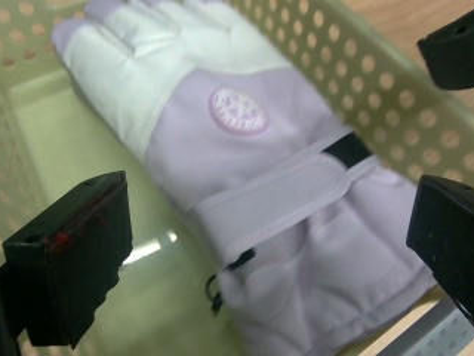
distance between the basket seen at (24, 144) and the round emblem seen at (239, 113): 165 millimetres
the round emblem physical width: 29 millimetres
distance from camera to the basket: 222 millimetres
measured depth of the glove: 145 millimetres
